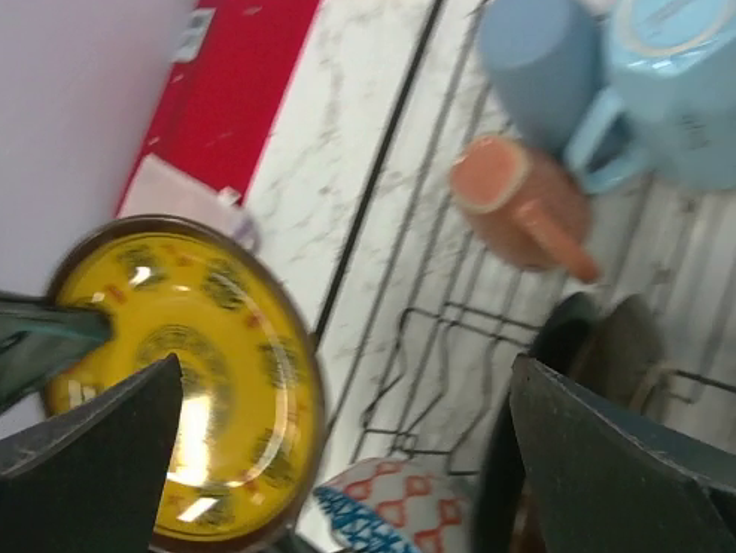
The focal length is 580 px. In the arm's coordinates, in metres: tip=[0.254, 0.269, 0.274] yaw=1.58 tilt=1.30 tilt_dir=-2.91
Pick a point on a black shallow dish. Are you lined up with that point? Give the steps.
Black shallow dish: at (568, 327)
Going straight down, the gripper lands at: (624, 446)
Offset right in the picture: about 0.013 m, ignoring height (the point only appears left of the landing spot because of the viewpoint)
Offset up in the picture: about 0.043 m
Picture right, in the arm's axes = (cos(yaw), sin(yaw)) = (cos(1.58), sin(1.58)) = (-0.009, 1.000)
Picture up, in the arm's axes = (-sin(yaw), cos(yaw)) = (-1.000, -0.009)
Move = offset right * picture right + offset up * picture up = 0.013 * (-0.009, 1.000) + 0.043 * (-1.000, -0.009) = (-0.043, 0.013) m
Target = tip + move = (0.254, 0.269) + (-0.043, 0.013) = (0.211, 0.282) m
Length of the move = sqrt((-0.043)^2 + 0.013^2) = 0.045 m
Lined up (within 0.02 m)? 0.045 >= 0.02, so no
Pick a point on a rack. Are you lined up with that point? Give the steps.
Rack: at (730, 269)
Going straight down, the gripper lands at: (624, 446)
Offset right in the picture: about 0.073 m
Offset up in the picture: about 0.092 m
Picture right, in the arm's axes = (cos(yaw), sin(yaw)) = (cos(1.58), sin(1.58)) = (-0.009, 1.000)
Picture up, in the arm's axes = (-sin(yaw), cos(yaw)) = (-1.000, -0.009)
Move = offset right * picture right + offset up * picture up = 0.073 * (-0.009, 1.000) + 0.092 * (-1.000, -0.009) = (-0.093, 0.072) m
Target = tip + move = (0.254, 0.269) + (-0.093, 0.072) = (0.161, 0.341) m
Length of the move = sqrt((-0.093)^2 + 0.072^2) = 0.118 m
Lined up (within 0.02 m)? 0.118 >= 0.02, so no
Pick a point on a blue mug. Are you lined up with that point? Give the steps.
Blue mug: at (538, 36)
Going straight down, the gripper lands at: (624, 446)
Offset right in the picture: about 0.026 m, ignoring height (the point only appears left of the landing spot because of the viewpoint)
Offset up in the picture: about 0.188 m
Picture right, in the arm's axes = (cos(yaw), sin(yaw)) = (cos(1.58), sin(1.58)) = (-0.009, 1.000)
Picture up, in the arm's axes = (-sin(yaw), cos(yaw)) = (-1.000, -0.009)
Move = offset right * picture right + offset up * picture up = 0.026 * (-0.009, 1.000) + 0.188 * (-1.000, -0.009) = (-0.188, 0.024) m
Target = tip + move = (0.254, 0.269) + (-0.188, 0.024) = (0.066, 0.293) m
Length of the move = sqrt((-0.188)^2 + 0.024^2) = 0.190 m
Lined up (within 0.02 m)? 0.190 >= 0.02, so no
